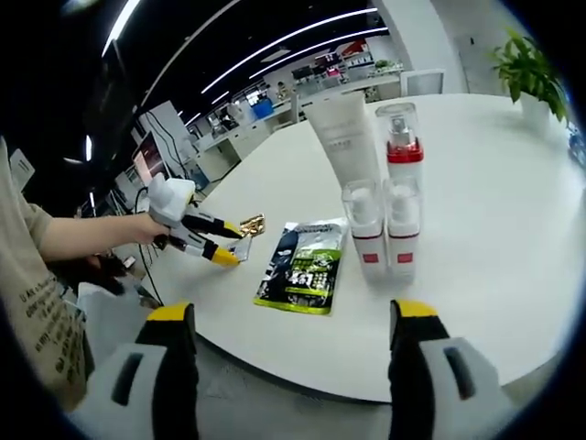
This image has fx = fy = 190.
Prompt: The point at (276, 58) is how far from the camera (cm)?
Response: approx. 404.2 centimetres

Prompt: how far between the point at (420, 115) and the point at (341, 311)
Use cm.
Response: approx. 70.8 centimetres

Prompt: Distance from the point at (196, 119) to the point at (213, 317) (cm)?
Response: approx. 612.1 centimetres

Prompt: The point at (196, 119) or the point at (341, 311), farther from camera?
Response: the point at (196, 119)

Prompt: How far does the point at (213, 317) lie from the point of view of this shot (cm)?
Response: approx. 26.2 centimetres

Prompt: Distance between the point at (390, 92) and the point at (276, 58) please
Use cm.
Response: approx. 325.7 centimetres

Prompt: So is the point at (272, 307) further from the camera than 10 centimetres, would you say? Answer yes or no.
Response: yes

